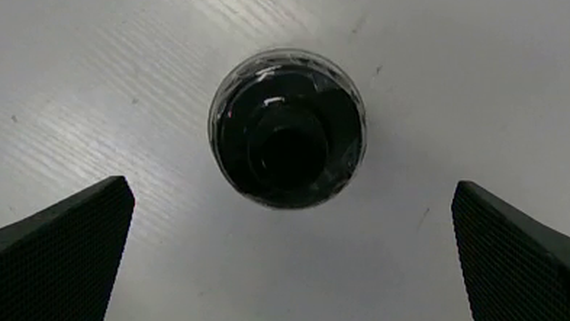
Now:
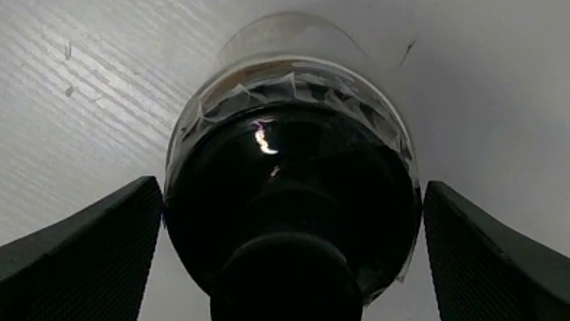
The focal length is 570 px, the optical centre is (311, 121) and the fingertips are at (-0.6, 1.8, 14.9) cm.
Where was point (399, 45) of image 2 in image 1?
[371, 67]
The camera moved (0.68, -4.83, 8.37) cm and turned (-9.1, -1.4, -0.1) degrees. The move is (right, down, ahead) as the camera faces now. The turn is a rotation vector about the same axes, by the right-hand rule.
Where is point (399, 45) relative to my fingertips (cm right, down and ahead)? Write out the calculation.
Same point in image 1: (371, 67)
Lens distortion: small
Corrected for the turn = (371, 67) rotated by (9.1, 1.4, 0.1) degrees = (387, -27)
Disparity in y = -27 - 45 = -72 px
Pixels from centre = -27 - 121 = -148 px
Depth = (focal length * move down - pixels from centre * move ahead) / disparity = (570 * (-4.83) - (-148) * 8.37) / (-72) = (-2753.1 - (-1238.76)) / (-72) = -1514.34 / (-72) = 21.0 cm
Right of the camera = (x - centre x) * depth / focal length = (399 - 311) * 21.0 / 570 = 3.2 cm
Down from the camera = (y - centre y) * depth / focal length = (45 - 121) * 21.0 / 570 = -2.8 cm
From the fingertips = (right, down, depth) - fingertips = (3.2, -2.8, 21.0) - (-0.6, 1.8, 14.9) = (3.8, -4.6, 6.1) cm
Would the fingertips close on that exact spot? no
